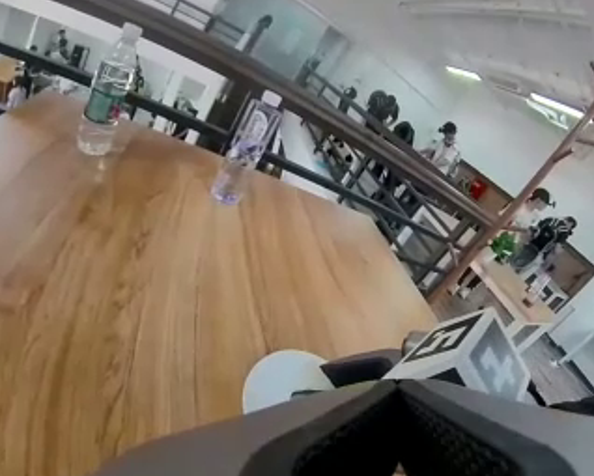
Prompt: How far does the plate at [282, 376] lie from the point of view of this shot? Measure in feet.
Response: around 1.1 feet

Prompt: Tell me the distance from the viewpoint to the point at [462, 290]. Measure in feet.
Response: around 9.4 feet

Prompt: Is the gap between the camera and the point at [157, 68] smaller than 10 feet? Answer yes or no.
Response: no

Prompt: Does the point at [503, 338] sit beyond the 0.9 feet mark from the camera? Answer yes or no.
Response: no

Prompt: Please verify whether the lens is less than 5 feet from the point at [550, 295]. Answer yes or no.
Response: no

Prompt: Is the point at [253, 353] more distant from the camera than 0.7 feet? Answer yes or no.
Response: yes

